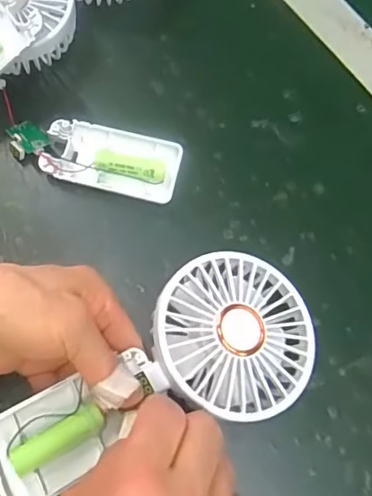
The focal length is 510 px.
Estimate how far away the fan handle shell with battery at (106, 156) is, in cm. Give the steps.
Opposite edges: (8, 134), (178, 174)
Real size ≈ 12.2 cm
Size in the image = √((178 - 8)² + (174 - 134)²) = 175 px
Depth = focal length · real size / size in the image = 510 · 12.2 / 175 = 35.6 cm
